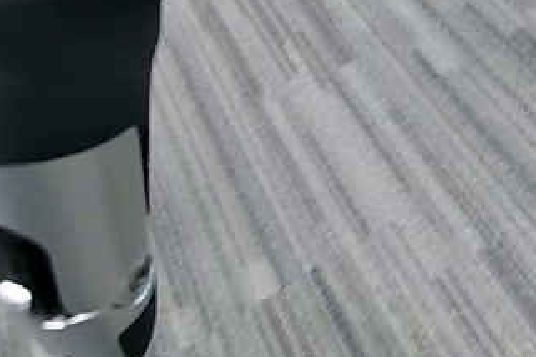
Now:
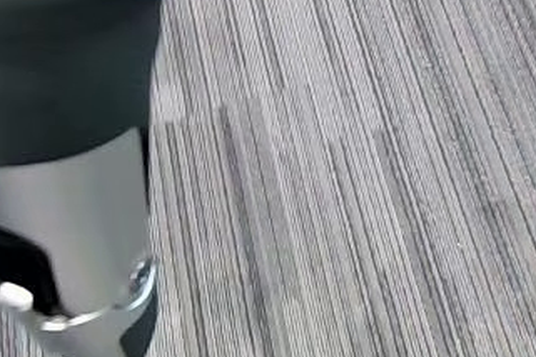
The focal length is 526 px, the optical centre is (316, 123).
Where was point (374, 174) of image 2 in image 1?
[497, 300]
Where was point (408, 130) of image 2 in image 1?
[514, 242]
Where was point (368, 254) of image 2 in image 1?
out of view
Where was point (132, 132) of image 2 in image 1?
on the gripper
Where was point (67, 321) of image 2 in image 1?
on the gripper
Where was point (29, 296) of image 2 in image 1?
on the gripper
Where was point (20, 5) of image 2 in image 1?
on the gripper
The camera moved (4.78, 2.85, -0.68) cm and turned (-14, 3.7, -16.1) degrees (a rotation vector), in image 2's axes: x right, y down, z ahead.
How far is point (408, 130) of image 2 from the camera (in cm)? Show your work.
In image 1: (514, 242)
Lens distortion: small
Corrected for the turn = (514, 242) rotated by (14, -3.7, 16.1) degrees = (449, 155)
Shift in x = 449 - 408 = 41 px
Pixels from centre = 449 - 316 = 133 px
Depth = (focal length * move right - pixels from centre * move ahead) / shift = (526 * 4.78 - 133 * (-0.68)) / 41 = (2514.28 - (-90.44)) / 41 = 2604.72 / 41 = 63.5 cm
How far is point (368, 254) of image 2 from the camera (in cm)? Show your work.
In image 1: out of view, so can't triangulate
Depth ~ 60.2 cm
